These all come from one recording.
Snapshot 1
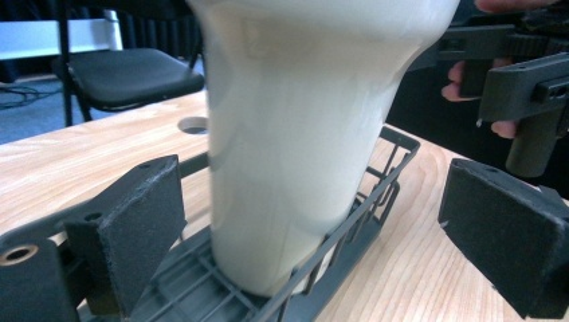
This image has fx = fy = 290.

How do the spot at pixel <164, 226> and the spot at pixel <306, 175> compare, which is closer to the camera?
the spot at pixel <164, 226>
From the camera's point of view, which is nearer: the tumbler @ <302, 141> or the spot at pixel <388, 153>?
the tumbler @ <302, 141>
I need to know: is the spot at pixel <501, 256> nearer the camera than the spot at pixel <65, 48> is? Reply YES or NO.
YES
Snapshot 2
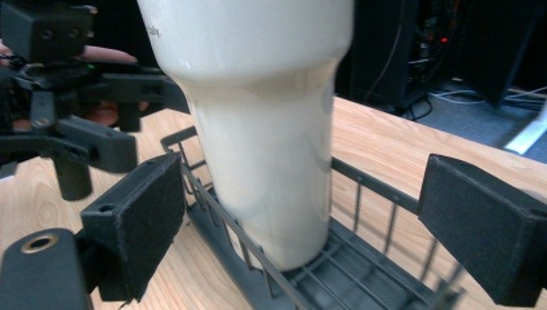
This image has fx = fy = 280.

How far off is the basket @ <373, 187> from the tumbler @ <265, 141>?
3.4 in
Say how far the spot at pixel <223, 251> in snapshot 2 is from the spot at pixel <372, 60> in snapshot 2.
62.6 in
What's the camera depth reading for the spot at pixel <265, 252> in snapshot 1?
6.0 in
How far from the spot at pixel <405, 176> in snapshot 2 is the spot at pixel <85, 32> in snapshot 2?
13.4 in
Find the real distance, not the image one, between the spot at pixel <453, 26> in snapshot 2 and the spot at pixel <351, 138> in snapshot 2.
66.5 in
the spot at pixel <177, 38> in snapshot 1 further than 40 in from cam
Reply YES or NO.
YES
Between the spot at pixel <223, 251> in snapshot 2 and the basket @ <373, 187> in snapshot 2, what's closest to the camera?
the basket @ <373, 187> in snapshot 2
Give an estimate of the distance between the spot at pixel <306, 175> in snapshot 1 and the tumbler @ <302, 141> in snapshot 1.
0.7 in
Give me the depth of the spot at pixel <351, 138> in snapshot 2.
16.2 in
